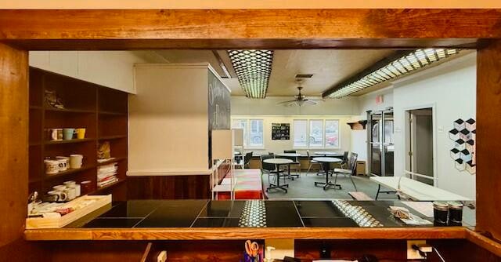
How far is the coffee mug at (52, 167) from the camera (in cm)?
238.1
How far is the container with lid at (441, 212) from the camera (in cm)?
137.5
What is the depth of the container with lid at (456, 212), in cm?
136.0
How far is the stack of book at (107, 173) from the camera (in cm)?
324.6
